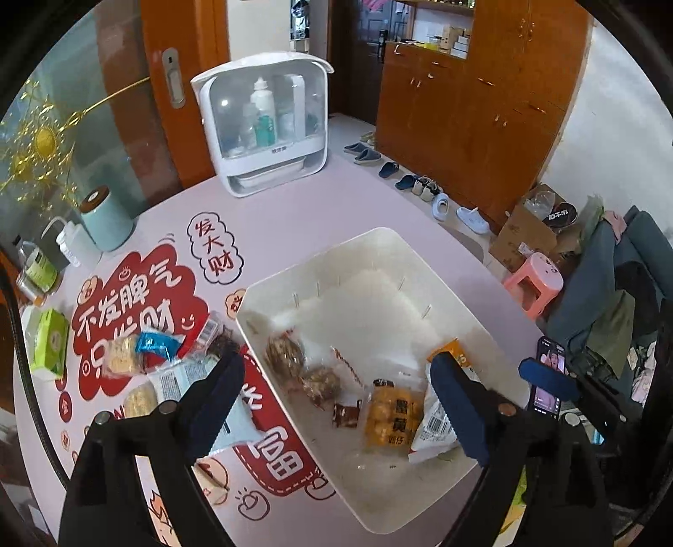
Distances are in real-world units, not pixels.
how far is it the spot at 217,336 to the spot at 428,148
Reply in plain English.
Answer: 1934 mm or so.
how far is it the spot at 433,417 to the spot at 293,170
Reply in plain English.
Answer: 547 mm or so.
how far is it the spot at 188,233 to the spot at 372,78
Reply in plain English.
Answer: 2737 mm or so.
